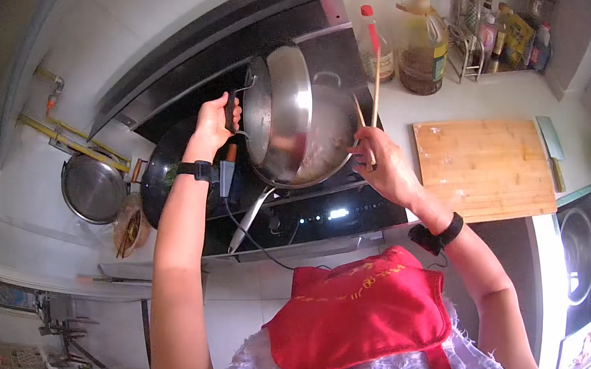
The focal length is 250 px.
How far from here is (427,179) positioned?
23.58 inches

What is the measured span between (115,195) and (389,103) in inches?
50.16

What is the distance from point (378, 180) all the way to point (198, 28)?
1.845 ft

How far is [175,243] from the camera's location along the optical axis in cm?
31.9

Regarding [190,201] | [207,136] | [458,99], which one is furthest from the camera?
[458,99]

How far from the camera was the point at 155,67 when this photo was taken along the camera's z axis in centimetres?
58.2

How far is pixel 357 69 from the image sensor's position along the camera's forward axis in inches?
26.77

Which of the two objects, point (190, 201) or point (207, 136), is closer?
point (190, 201)

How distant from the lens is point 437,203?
1.143 feet

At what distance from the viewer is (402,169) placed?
1.178 ft

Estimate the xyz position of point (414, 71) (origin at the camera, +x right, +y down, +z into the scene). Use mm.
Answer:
(367, -356, 640)

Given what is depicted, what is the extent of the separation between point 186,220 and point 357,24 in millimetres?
722

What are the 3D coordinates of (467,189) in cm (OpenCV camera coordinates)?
(46.8, 0.8, 54.8)

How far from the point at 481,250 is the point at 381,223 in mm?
377

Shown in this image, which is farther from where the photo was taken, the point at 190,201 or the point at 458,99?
the point at 458,99

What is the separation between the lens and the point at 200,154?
1.324 ft

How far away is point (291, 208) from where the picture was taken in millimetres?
729

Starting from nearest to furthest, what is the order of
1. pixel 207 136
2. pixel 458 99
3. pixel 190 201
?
pixel 190 201 < pixel 207 136 < pixel 458 99

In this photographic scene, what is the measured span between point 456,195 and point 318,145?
16.05 inches

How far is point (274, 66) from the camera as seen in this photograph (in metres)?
0.394

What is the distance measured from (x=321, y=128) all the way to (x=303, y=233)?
0.316 m

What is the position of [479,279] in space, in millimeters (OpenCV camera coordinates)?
(300, 148, 291)
